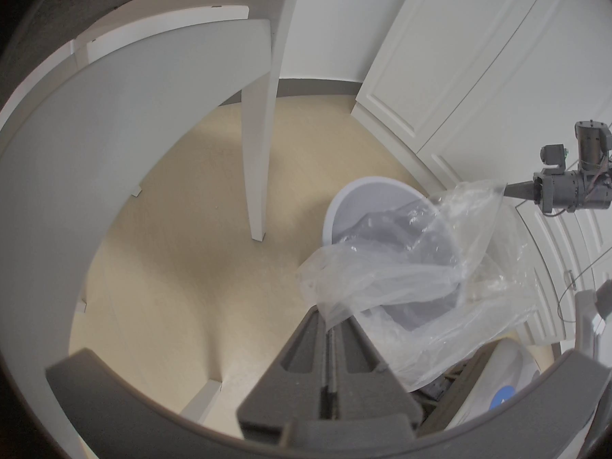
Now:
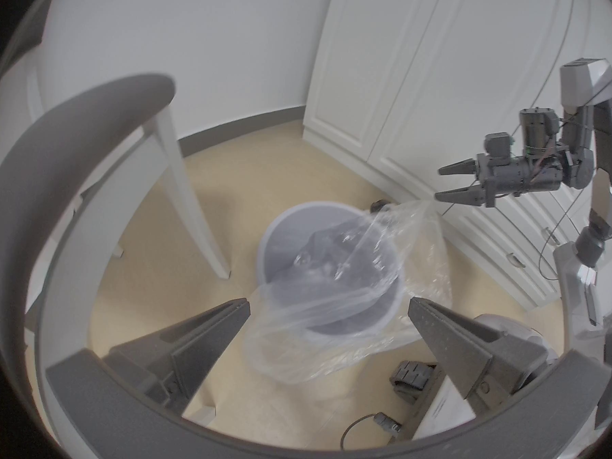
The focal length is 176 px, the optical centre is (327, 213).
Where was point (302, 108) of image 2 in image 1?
[358, 85]
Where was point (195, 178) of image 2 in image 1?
[234, 129]
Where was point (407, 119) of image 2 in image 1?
[470, 121]
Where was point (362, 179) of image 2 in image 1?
[405, 171]
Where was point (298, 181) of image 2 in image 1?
[343, 156]
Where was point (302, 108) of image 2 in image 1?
[358, 84]
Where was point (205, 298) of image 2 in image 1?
[224, 258]
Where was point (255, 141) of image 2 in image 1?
[303, 106]
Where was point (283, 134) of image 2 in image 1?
[332, 105]
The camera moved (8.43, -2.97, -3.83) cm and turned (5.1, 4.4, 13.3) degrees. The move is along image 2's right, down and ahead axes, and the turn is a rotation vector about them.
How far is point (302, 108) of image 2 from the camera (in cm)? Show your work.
Match in image 1: (358, 84)
Lens distortion: too large to triangulate
Depth ≈ 103.0 cm
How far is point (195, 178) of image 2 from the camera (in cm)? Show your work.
Match in image 1: (234, 129)
Lens distortion: too large to triangulate
Depth ≈ 57.5 cm
